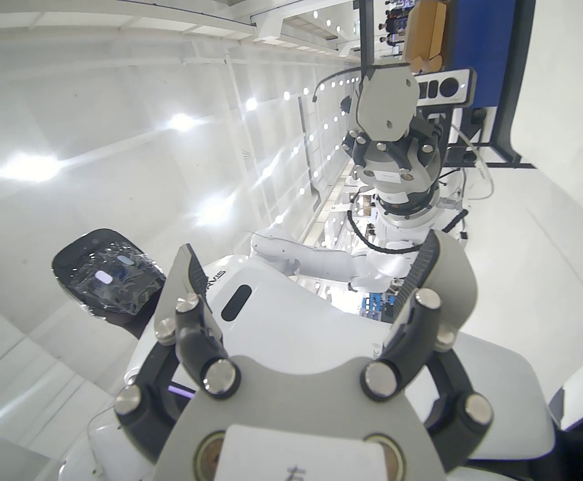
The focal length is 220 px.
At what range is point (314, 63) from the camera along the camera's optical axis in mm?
5757

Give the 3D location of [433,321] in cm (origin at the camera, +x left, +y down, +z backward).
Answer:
(-4.2, 3.0, -7.1)

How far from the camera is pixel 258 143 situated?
457.4cm

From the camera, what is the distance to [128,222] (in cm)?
288.7

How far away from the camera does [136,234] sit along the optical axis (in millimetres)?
3002

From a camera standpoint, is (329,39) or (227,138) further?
(329,39)

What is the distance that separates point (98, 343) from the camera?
8.908 feet

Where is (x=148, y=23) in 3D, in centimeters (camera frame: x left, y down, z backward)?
(196.3, -257.3, -243.3)

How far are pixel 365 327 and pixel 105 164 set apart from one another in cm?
354.1

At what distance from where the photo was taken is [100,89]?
2327mm

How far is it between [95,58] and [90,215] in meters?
1.85

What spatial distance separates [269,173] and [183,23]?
2.87 m

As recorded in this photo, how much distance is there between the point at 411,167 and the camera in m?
0.18

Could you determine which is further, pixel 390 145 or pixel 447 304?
pixel 390 145

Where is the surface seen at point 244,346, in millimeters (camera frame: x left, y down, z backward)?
(85, 169, -309)

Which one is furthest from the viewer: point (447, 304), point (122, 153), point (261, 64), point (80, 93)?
point (261, 64)

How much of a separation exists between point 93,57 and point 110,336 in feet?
11.81

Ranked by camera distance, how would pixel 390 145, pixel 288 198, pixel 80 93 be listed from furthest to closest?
pixel 288 198 → pixel 80 93 → pixel 390 145

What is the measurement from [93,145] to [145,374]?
140.60 inches

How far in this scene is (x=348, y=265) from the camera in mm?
536

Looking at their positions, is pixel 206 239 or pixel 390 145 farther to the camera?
pixel 206 239

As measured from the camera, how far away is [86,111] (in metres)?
2.26

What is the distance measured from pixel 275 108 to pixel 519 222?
15.790 ft
